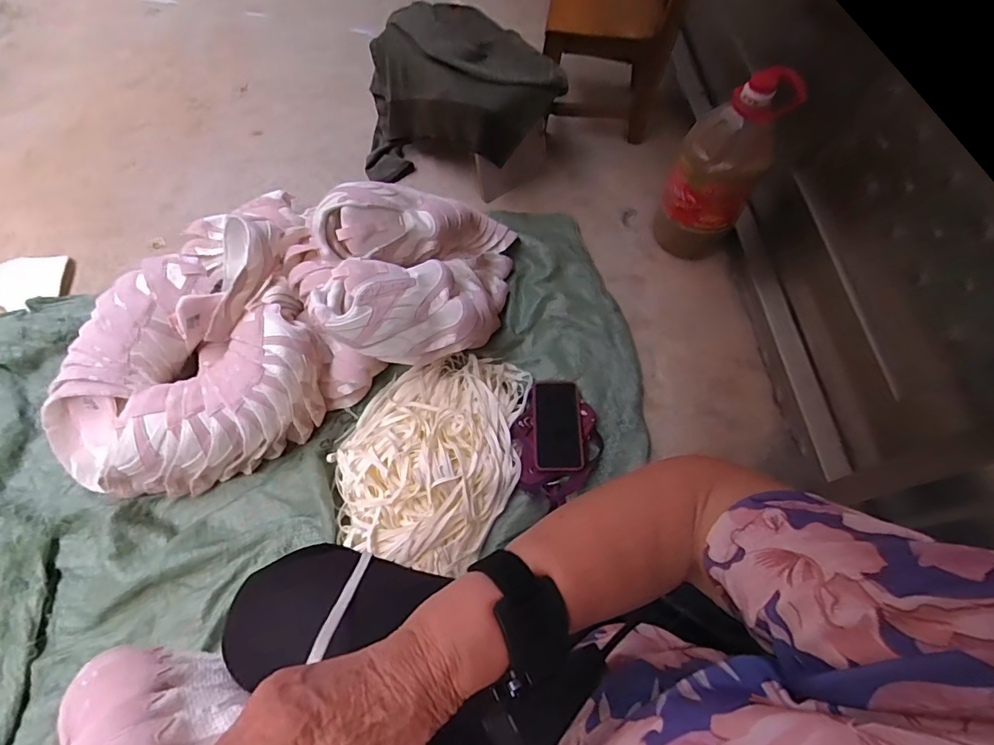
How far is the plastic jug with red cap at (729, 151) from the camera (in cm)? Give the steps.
Edges: (780, 66), (667, 252)
Physical size ≈ 41.7 cm
Apparent size = √((780 - 667)² + (252 - 66)²) = 218 px
Focal length ≈ 490 px
Depth = focal length · physical size / apparent size = 490 · 41.7 / 218 = 93.7 cm
